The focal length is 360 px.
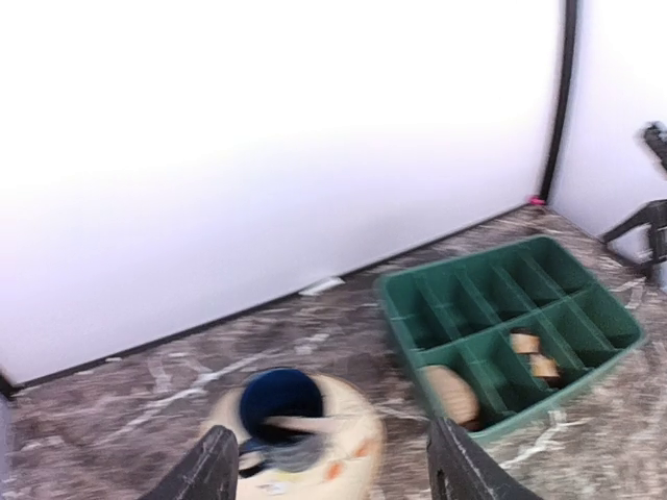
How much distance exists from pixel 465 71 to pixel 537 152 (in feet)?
1.04

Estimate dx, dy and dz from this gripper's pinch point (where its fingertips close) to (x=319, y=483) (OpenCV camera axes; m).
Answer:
(-0.008, 0.184, 0.221)

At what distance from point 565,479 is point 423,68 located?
57.2 cm

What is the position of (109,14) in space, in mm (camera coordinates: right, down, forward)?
(-230, -254, 276)

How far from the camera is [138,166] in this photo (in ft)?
1.25

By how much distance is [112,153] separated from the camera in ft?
1.18

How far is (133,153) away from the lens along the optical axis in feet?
1.22

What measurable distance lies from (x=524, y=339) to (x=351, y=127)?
0.36 m

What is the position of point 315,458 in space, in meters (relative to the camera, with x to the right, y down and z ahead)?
(-0.009, 0.213, 0.326)

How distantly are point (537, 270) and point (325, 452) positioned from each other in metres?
0.38

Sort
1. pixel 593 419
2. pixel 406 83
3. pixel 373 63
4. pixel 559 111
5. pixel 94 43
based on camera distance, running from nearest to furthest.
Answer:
1. pixel 94 43
2. pixel 593 419
3. pixel 373 63
4. pixel 406 83
5. pixel 559 111

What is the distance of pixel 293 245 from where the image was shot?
53.8 cm

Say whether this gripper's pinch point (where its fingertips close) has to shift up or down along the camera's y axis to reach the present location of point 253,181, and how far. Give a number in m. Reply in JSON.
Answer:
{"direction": "up", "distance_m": 0.146}

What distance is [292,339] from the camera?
0.49 metres

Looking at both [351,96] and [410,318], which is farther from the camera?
[410,318]

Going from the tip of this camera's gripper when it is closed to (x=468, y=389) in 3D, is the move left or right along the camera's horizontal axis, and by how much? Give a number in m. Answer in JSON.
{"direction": "right", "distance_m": 0.155}

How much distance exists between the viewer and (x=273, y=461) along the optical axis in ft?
1.00

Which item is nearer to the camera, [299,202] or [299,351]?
[299,351]

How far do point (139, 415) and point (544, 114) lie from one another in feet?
3.02

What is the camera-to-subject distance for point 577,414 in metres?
0.33

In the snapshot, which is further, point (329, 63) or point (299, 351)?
point (299, 351)

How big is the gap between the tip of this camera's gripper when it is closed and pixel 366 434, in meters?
0.29

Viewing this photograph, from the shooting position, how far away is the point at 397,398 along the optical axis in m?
0.40

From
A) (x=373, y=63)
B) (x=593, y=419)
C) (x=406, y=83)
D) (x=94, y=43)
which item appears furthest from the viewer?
(x=406, y=83)

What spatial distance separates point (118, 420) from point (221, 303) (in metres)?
0.24

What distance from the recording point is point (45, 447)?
34.0 centimetres

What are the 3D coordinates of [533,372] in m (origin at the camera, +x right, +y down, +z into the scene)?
(0.227, 0.132, 0.329)
